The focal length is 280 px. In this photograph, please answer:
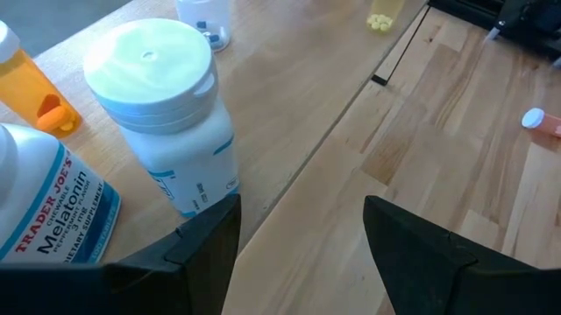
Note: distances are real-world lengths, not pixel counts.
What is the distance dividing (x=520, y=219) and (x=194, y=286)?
1.286 ft

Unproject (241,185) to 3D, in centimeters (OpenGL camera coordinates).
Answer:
(-2.3, -1.5, -16.0)

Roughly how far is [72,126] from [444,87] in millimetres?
449

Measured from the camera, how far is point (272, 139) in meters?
0.176

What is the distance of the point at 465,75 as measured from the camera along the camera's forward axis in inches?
16.95

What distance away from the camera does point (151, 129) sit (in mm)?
90

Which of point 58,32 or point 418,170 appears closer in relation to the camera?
point 418,170

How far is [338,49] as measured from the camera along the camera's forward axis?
215 mm

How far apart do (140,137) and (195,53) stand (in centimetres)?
3.3

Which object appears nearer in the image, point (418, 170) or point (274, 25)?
point (274, 25)

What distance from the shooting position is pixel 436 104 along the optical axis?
15.71 inches

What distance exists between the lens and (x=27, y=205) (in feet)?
0.297

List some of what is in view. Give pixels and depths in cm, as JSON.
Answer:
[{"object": "Melatonin bottle", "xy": [44, 206], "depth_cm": 9.7}, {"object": "white cap", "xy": [162, 105], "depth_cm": 8.4}]

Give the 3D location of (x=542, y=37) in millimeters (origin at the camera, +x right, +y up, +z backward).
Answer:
(417, 198, -452)

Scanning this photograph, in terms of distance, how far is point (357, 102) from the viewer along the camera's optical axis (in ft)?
1.283

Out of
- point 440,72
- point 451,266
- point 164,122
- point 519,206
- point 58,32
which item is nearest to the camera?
point 451,266

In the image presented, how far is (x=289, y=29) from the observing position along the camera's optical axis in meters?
0.224

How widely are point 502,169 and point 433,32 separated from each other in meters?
0.261
